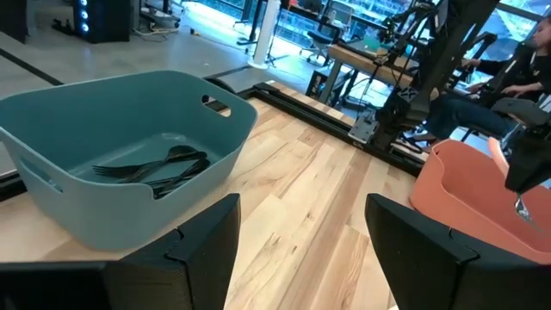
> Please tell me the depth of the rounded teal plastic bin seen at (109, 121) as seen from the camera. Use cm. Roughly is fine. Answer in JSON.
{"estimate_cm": 39}
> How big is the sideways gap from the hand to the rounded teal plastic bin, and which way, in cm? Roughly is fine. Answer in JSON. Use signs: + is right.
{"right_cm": -25}
